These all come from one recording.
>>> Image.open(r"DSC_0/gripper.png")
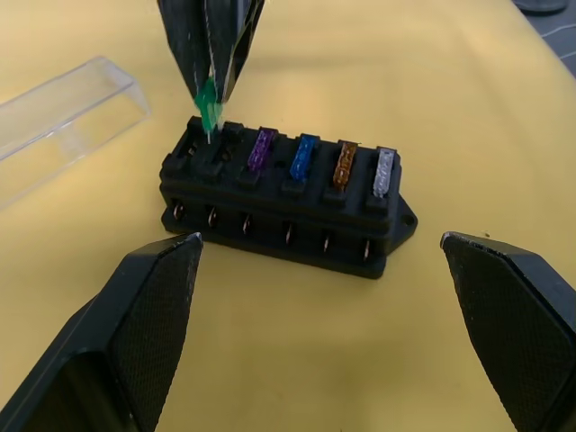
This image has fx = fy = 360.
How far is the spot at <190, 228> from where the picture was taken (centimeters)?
The distance from the camera to the spot at <190, 228> comes out to 15.9 cm.
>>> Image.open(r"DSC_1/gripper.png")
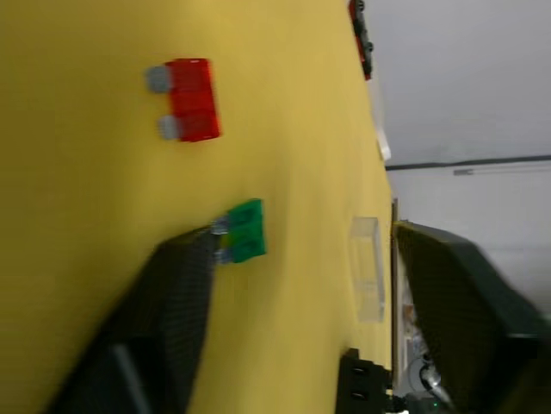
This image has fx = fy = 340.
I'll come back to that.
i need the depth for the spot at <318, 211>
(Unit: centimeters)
Looking through the camera, the spot at <318, 211> is about 20.3 cm away.
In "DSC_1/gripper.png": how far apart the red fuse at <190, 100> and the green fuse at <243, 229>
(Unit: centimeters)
distance from the red fuse at <190, 100> to the green fuse at <243, 229> is roughly 4.1 cm
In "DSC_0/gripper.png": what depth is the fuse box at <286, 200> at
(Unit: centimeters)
The distance from the camera to the fuse box at <286, 200> comes out to 14.0 cm.
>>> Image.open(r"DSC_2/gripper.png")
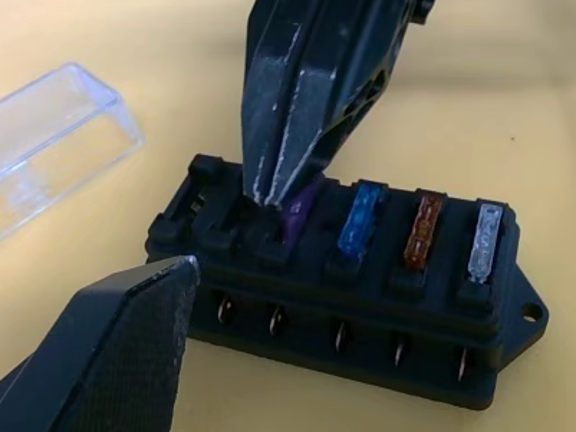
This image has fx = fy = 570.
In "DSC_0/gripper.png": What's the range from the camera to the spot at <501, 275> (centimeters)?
Measured from the camera, the spot at <501, 275> is 7.4 cm away.
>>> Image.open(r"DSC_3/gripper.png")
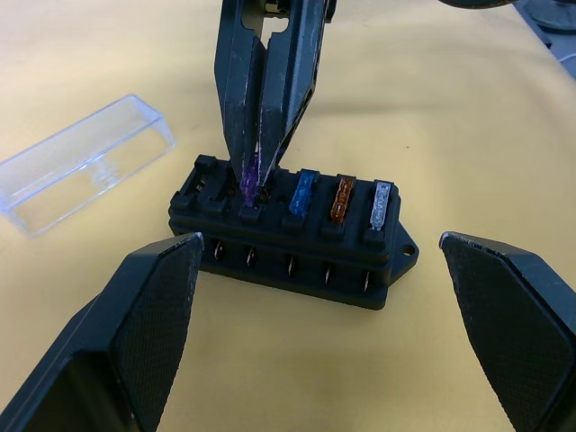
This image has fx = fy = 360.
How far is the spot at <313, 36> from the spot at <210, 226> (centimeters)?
Measured point to point, the spot at <313, 36> and the spot at <210, 226> are 8.2 cm apart.
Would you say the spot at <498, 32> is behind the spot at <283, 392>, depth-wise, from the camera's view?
Yes.
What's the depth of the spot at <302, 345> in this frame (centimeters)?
The spot at <302, 345> sits 14.2 cm from the camera.
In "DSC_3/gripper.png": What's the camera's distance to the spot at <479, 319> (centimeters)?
Along the camera's viewing axis, the spot at <479, 319> is 8.4 cm out.
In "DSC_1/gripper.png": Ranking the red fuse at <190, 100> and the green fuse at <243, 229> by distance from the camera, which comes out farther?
Of the red fuse at <190, 100> and the green fuse at <243, 229>, the one sitting further away is the green fuse.
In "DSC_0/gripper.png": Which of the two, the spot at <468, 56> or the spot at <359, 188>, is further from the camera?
Of the spot at <468, 56> and the spot at <359, 188>, the camera is farther from the spot at <468, 56>.
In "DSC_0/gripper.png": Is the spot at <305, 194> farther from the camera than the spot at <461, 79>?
No.
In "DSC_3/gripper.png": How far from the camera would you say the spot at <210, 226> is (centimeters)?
The distance from the camera to the spot at <210, 226> is 14.9 cm.
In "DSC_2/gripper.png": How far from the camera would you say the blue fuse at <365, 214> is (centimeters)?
The estimated depth of the blue fuse at <365, 214> from the camera is 14.2 cm.
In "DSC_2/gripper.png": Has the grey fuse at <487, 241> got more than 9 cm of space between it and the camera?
Yes.
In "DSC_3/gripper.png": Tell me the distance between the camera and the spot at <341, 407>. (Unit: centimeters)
The spot at <341, 407> has a depth from the camera of 12.3 cm.
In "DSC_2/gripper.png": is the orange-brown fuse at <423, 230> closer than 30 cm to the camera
Yes.
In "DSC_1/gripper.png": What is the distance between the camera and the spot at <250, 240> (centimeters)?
The spot at <250, 240> is at a depth of 10.6 cm.
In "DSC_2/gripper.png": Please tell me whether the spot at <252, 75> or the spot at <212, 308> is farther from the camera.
For the spot at <252, 75> versus the spot at <212, 308>, the deeper object is the spot at <212, 308>.
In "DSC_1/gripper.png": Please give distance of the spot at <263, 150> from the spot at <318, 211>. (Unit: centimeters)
A string stretched from the spot at <263, 150> to the spot at <318, 211> would measure 7.9 cm.
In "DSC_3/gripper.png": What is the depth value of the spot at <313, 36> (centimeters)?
In camera coordinates, the spot at <313, 36> has a depth of 11.2 cm.
